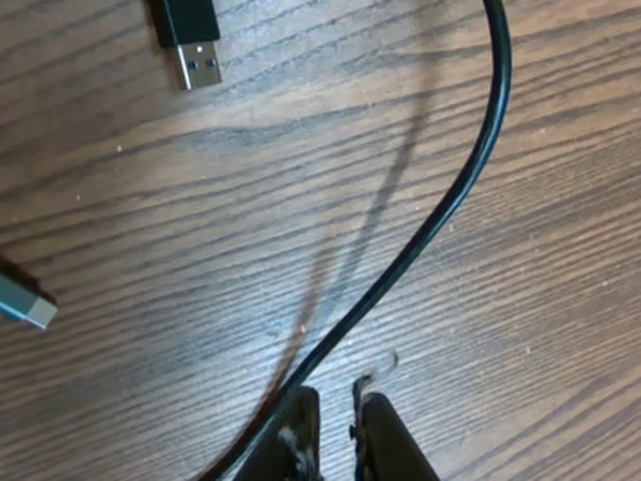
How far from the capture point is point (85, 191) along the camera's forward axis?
0.583 feet

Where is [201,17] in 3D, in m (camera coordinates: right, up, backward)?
(-0.033, 0.062, -0.160)

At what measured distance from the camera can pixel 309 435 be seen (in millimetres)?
80

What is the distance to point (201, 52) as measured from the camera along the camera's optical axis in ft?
0.540

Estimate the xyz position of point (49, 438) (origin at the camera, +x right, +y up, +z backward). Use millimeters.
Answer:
(-91, -66, -202)

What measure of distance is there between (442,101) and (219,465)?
155 mm

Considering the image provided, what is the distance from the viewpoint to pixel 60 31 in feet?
0.530

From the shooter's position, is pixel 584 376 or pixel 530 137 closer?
pixel 530 137

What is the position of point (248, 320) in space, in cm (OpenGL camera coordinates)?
(-2.5, -2.7, -20.5)

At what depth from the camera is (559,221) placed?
0.731 feet

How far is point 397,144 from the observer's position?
7.72 inches

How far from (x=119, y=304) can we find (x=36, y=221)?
0.036 m

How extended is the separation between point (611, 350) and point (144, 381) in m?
0.194

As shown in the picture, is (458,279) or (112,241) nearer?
(112,241)

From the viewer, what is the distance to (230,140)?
183 millimetres

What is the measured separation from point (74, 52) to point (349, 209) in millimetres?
96

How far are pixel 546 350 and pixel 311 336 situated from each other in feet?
0.339

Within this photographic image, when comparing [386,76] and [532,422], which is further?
[532,422]

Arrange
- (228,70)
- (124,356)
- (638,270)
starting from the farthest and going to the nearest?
(638,270), (124,356), (228,70)

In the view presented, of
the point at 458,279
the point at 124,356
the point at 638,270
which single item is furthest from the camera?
the point at 638,270

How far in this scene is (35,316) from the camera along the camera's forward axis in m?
0.181

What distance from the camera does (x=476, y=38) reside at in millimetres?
190

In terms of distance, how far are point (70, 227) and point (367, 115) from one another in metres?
0.099
